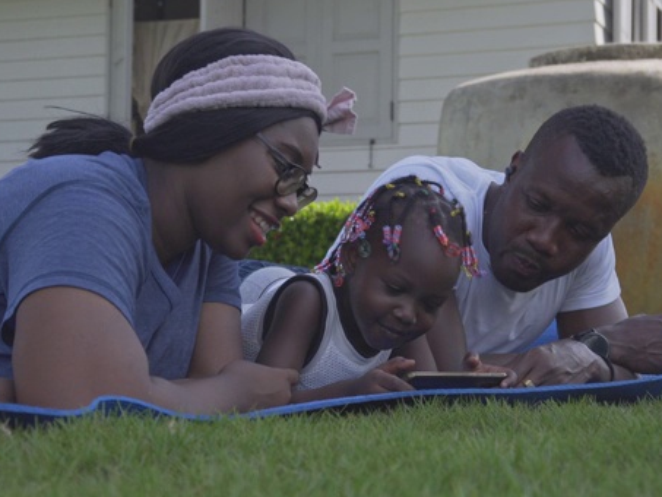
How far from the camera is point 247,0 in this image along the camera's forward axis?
1115 cm

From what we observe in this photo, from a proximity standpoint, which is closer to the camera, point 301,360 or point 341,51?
point 301,360

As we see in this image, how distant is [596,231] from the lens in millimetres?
4140

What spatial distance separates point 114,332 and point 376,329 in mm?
1305

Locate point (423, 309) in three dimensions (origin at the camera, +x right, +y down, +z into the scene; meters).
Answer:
(0.30, 0.20, 4.02)

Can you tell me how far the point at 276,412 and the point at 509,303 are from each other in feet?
4.67

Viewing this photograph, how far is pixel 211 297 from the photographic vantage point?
3.77 m

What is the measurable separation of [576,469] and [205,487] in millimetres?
747

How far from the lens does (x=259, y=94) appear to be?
3429 mm

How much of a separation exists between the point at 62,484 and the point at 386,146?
27.1 ft

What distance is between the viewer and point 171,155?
3.43 meters

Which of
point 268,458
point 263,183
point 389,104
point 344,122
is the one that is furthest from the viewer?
point 389,104

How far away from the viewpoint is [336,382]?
153 inches

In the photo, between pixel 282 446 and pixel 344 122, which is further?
pixel 344 122

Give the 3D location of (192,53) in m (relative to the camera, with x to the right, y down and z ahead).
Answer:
(-0.40, -0.56, 3.56)

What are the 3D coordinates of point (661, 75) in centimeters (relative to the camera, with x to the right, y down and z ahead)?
(179, -94, 675)

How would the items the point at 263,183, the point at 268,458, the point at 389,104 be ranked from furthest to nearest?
the point at 389,104 → the point at 263,183 → the point at 268,458

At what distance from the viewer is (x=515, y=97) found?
275 inches

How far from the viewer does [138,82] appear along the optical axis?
40.0ft

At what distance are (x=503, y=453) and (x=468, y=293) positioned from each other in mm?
1850

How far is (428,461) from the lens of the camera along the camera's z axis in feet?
8.42

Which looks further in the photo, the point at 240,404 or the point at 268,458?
the point at 240,404

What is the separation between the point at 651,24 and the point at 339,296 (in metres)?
7.93
